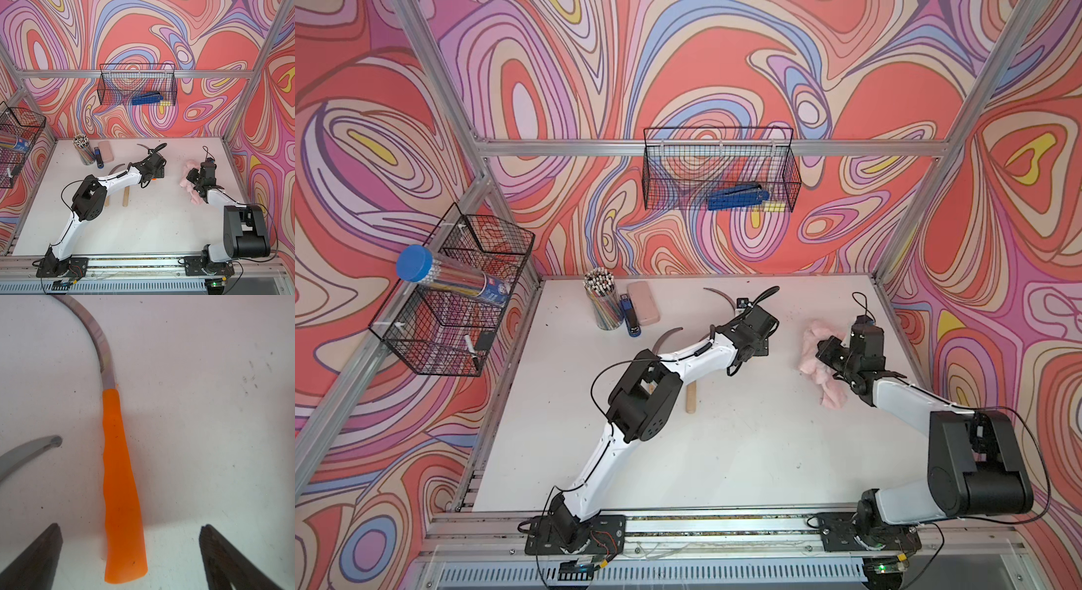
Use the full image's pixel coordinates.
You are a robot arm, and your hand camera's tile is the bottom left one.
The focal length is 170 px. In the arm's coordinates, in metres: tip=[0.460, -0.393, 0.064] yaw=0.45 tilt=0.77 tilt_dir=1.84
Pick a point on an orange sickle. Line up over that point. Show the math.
Orange sickle: at (121, 486)
Where the gripper would land: (122, 524)
Error right in the image ≈ -0.001 m
Error up in the image ≈ 0.025 m
Image right, in the arm's axes = (cos(yaw), sin(yaw)) = (cos(0.45), sin(0.45)) = (0.900, 0.435)
Image up, in the arm's axes = (-sin(yaw), cos(yaw)) = (-0.435, 0.900)
Move = error right × image right + error up × image up = -0.001 × (0.900, 0.435) + 0.025 × (-0.435, 0.900) = (-0.012, 0.022) m
Goal = tip + move = (0.460, -0.393) + (-0.012, 0.022) = (0.448, -0.371) m
Length of the move = √((-0.012)² + 0.022²) = 0.025 m
Lined up already (within 0.02 m)? 0.025 ≥ 0.02, so no
